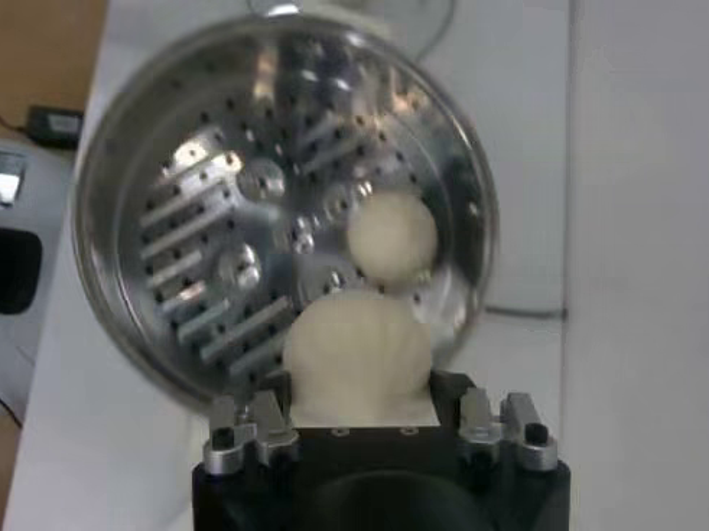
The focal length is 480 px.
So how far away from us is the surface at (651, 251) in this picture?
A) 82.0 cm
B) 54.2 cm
B
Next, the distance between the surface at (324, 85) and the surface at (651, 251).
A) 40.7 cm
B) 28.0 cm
A
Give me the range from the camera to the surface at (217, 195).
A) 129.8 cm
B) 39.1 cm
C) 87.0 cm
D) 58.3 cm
B
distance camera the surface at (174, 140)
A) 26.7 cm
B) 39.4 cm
B
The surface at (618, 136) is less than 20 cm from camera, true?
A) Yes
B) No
B
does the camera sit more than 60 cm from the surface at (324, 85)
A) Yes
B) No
B
